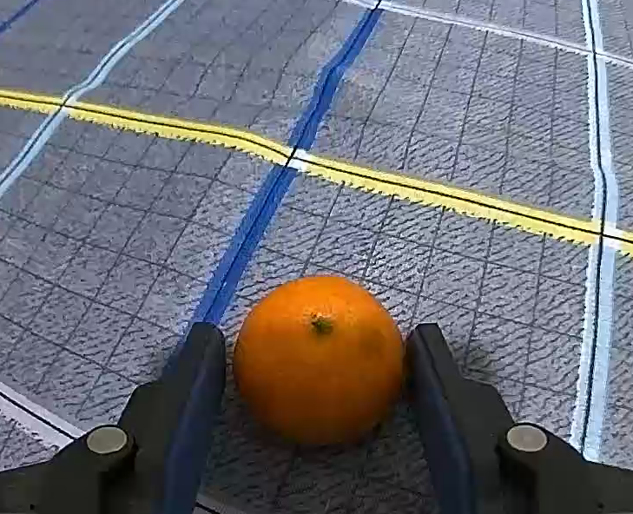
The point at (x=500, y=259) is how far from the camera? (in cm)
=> 14.8cm
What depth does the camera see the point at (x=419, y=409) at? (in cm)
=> 10.3cm
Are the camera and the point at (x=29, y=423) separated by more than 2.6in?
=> Yep
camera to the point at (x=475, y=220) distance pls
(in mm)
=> 156mm
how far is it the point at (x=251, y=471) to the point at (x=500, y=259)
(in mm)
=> 89mm
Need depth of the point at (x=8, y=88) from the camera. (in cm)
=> 21.3cm
